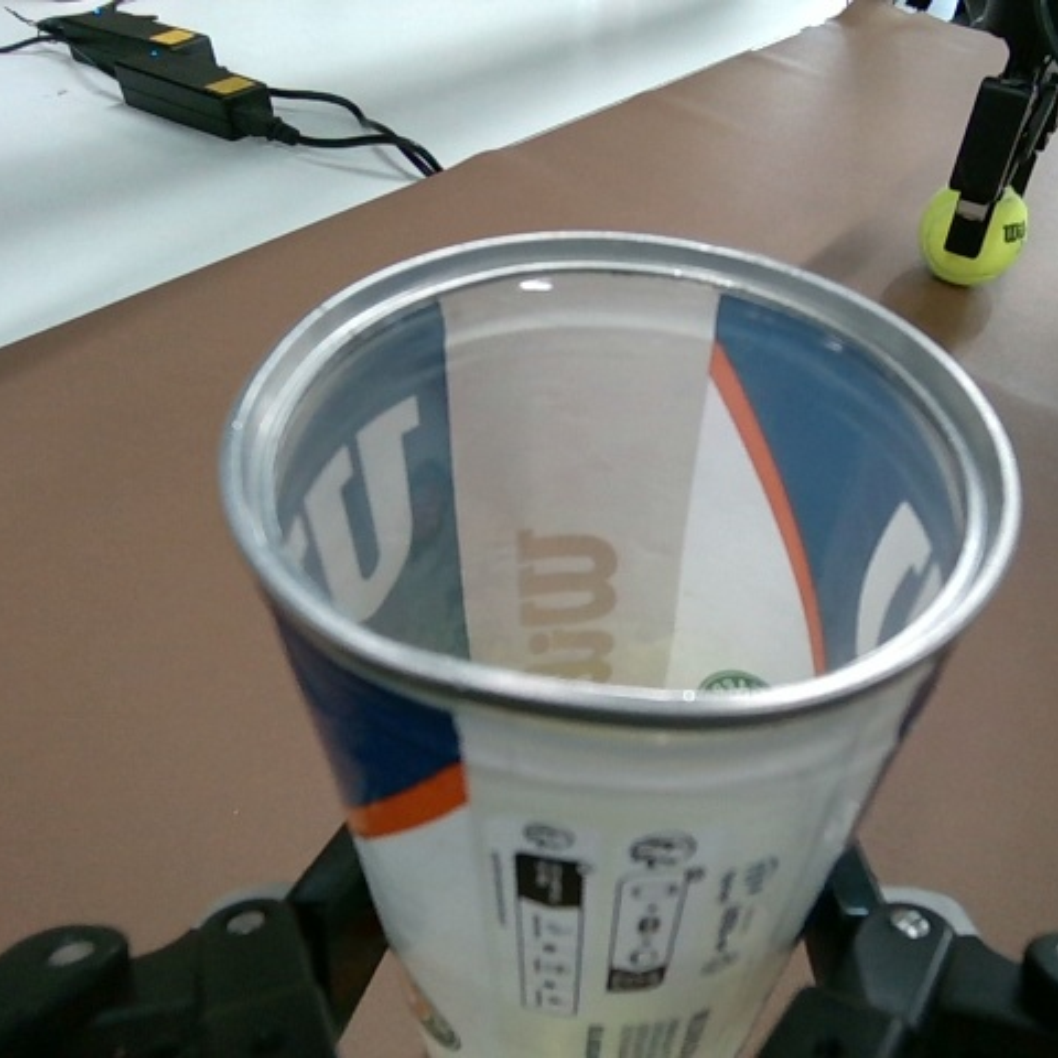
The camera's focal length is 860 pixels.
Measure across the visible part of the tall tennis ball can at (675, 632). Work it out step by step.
Physical size ≈ 10.9 cm
Edges: (526, 236), (793, 946)
Size in the image = √((793 − 526)² + (946 − 236)²) = 759 px
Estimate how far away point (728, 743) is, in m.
0.076
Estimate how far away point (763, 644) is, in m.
0.156
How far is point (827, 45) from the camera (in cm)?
95.0
